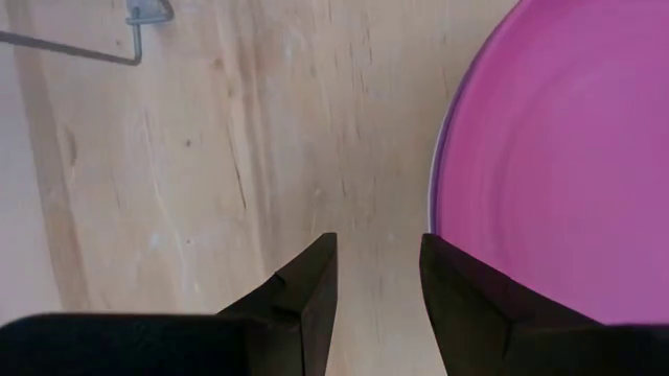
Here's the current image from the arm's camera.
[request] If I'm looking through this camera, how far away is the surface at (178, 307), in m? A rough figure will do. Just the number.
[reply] 0.17
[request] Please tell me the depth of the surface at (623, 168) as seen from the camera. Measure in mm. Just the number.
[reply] 152
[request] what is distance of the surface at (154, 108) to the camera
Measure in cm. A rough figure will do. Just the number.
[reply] 17
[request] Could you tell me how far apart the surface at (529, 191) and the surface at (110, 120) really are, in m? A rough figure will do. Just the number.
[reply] 0.20
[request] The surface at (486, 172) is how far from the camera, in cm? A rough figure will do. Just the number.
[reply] 15
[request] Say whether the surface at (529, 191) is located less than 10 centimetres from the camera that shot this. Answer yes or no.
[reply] No.
